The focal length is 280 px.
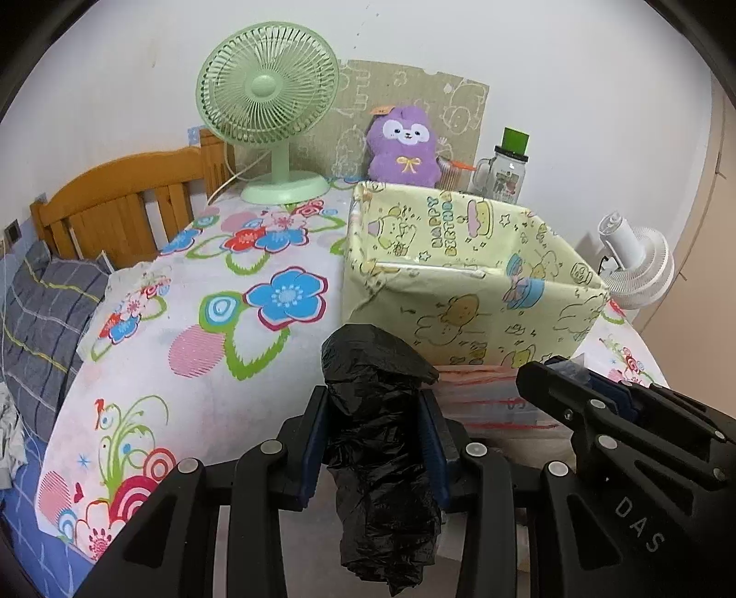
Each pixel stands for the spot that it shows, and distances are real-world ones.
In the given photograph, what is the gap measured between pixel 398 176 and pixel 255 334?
387 mm

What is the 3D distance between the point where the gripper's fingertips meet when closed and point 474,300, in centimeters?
7.4

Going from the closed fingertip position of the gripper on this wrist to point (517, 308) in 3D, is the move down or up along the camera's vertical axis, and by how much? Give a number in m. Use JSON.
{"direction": "up", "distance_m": 0.043}

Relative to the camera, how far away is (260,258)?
1.030 feet

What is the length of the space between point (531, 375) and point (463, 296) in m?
0.055

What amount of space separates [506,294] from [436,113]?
558 mm

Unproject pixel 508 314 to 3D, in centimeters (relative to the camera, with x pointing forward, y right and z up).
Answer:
(15.9, 8.4, 0.4)

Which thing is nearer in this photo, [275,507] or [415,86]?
[275,507]

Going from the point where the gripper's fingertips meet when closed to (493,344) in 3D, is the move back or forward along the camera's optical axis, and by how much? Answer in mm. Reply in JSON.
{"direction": "forward", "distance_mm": 48}

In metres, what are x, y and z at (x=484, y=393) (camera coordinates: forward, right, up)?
(0.144, 0.062, -0.040)

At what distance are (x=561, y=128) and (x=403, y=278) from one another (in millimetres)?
745

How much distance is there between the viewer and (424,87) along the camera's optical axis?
1.448 feet

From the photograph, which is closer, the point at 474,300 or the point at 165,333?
the point at 474,300

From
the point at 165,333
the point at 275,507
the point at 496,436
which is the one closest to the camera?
the point at 275,507

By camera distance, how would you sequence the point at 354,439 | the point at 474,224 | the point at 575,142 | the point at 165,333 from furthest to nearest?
the point at 575,142
the point at 474,224
the point at 165,333
the point at 354,439

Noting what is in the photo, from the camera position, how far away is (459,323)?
0.160m

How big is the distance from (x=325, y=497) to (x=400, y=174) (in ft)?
1.614

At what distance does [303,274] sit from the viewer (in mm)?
296

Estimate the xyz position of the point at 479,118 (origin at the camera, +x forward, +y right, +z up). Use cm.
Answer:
(48.6, 24.6, 46.0)

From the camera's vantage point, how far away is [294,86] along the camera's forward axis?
0.921 feet

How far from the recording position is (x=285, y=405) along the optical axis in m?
0.186

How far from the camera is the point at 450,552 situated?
0.120 metres

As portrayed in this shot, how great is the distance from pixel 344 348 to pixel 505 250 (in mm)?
258

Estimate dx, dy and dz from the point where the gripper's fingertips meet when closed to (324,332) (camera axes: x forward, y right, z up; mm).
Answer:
(108, -39, 26)

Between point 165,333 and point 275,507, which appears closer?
point 275,507

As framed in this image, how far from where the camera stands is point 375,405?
0.102 meters

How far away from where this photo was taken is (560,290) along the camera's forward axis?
0.486 feet
